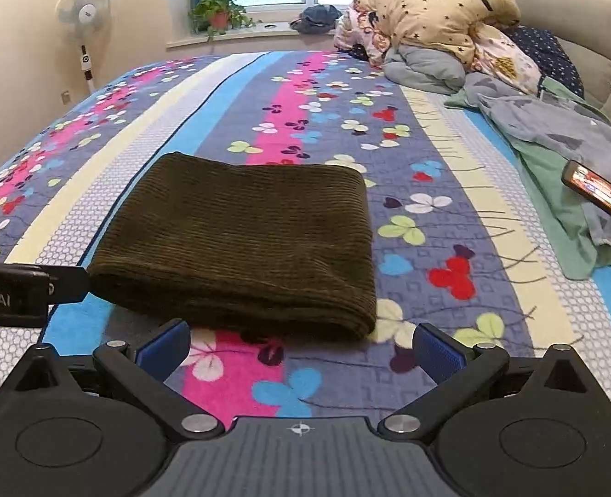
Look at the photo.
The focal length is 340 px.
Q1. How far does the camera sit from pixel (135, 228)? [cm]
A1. That's 38.0 centimetres.

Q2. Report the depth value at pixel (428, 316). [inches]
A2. 14.9 inches from the camera.

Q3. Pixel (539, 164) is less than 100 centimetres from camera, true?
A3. Yes.

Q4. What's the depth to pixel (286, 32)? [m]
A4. Maybe 1.870 metres.

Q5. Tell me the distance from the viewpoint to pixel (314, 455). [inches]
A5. I'd say 2.0 inches.

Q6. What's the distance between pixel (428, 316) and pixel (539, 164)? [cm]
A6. Around 45.6 centimetres.

